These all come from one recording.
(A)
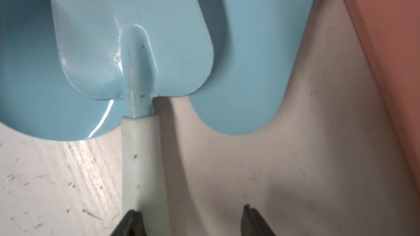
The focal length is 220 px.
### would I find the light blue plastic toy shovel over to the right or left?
Left

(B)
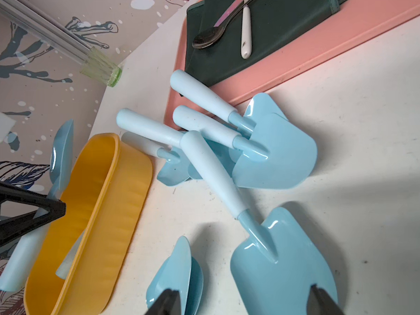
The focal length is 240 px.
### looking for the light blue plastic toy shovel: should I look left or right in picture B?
Right

